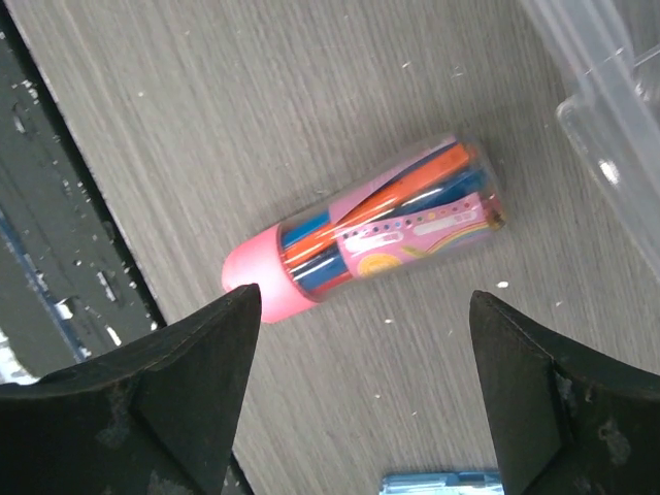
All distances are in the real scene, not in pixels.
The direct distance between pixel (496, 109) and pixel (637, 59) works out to 6 centimeters.
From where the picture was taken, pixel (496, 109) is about 19 centimeters away.
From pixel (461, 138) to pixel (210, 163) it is 13 centimeters.
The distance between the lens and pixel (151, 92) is 23 centimeters.
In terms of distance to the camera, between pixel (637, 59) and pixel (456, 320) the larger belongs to pixel (456, 320).
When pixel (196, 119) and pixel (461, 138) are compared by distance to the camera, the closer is pixel (461, 138).
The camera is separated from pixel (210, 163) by 23 centimeters.
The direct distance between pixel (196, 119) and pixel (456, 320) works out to 17 centimeters.
